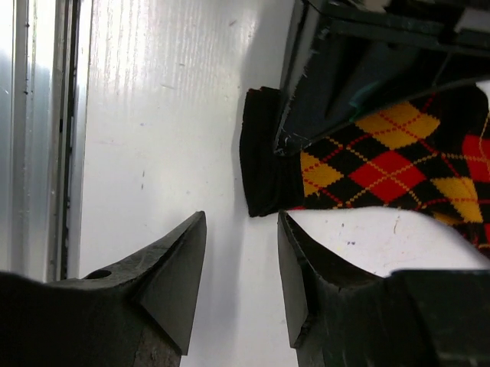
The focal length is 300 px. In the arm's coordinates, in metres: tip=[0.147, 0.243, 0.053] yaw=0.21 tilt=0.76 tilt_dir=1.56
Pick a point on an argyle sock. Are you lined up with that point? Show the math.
Argyle sock: pixel (416, 156)
Going straight down, the gripper lands at: (229, 201)
Offset right in the image ≈ 0.130 m
Offset up in the image ≈ 0.029 m
Image right, in the arm's axes = (cos(yaw), sin(yaw)) = (cos(0.21), sin(0.21)) = (0.978, 0.208)
Image up, in the arm's axes = (-sin(yaw), cos(yaw)) = (-0.208, 0.978)
Move = offset right × image right + offset up × image up = 0.130 × (0.978, 0.208) + 0.029 × (-0.208, 0.978) = (0.121, 0.055) m
Goal = tip + move = (0.147, 0.243) + (0.121, 0.055) = (0.268, 0.298) m
Distance to move = √(0.121² + 0.055²) = 0.133 m
Lined up (within 0.02 m)? 0.133 ≥ 0.02, so no
